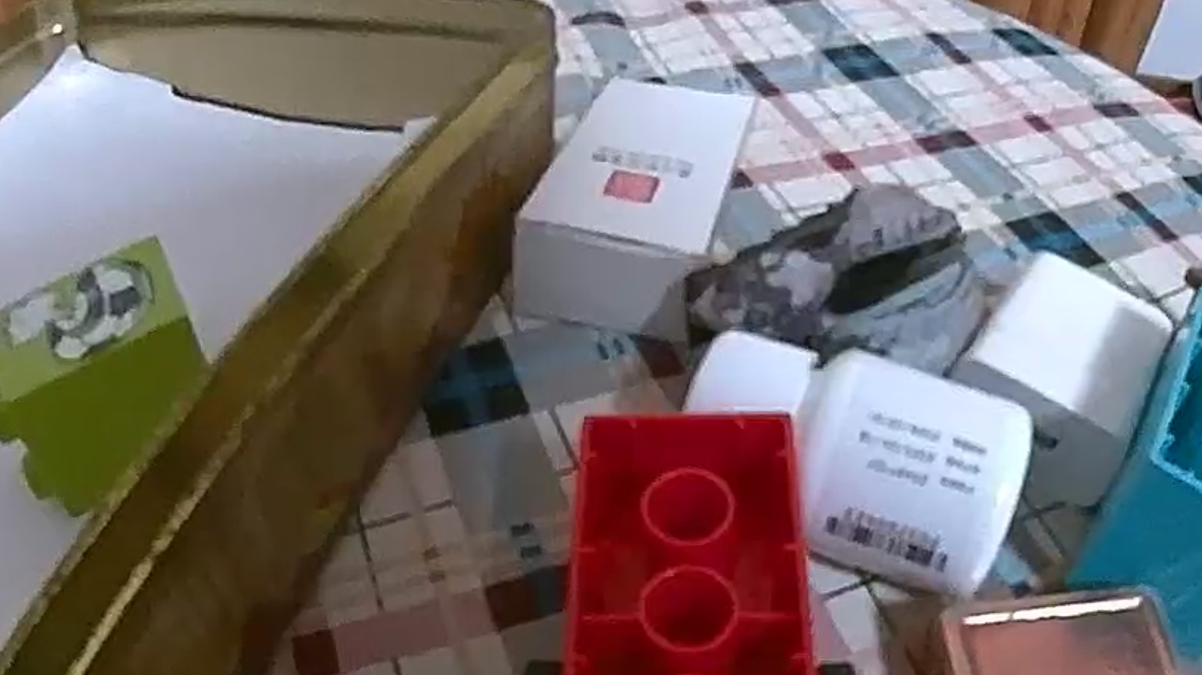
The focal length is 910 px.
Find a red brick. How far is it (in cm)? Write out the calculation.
Location: (686, 619)
Edges: (562, 641), (813, 641)
Span in the image = 813 - 562 = 251 px
True span ~ 3.2 cm
Distance from the camera = focal length * true span / span in the image = 910 * 3.2 / 251 = 11.6 cm
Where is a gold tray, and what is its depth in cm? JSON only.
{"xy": [362, 280], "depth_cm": 13.7}
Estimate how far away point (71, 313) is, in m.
0.13
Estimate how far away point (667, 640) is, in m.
0.12
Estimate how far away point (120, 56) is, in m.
0.23
